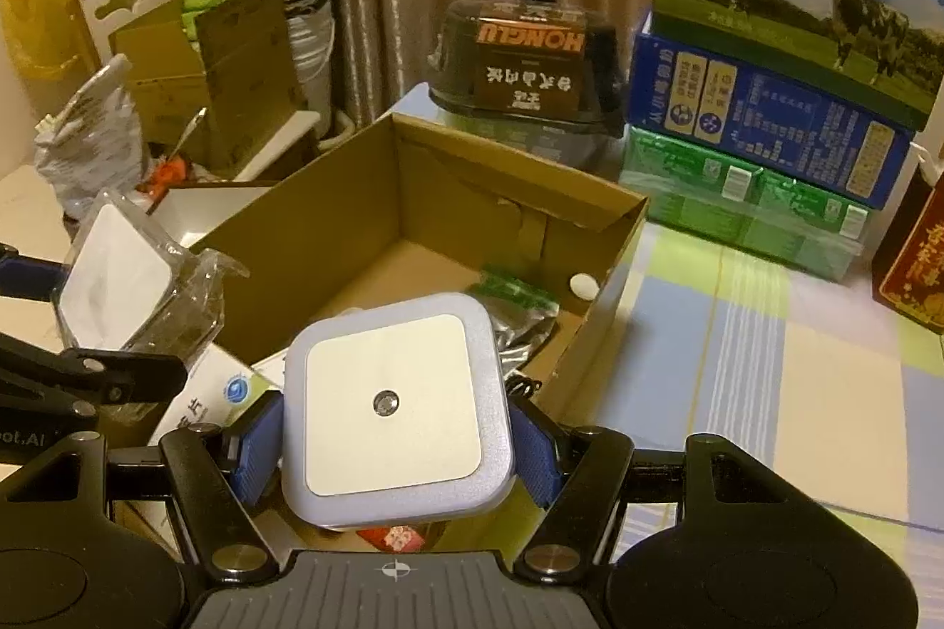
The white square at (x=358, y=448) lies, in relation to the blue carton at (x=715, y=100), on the left side of it in the image.
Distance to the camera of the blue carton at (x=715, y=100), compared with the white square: farther.
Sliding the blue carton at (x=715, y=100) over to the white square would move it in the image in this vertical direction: down.
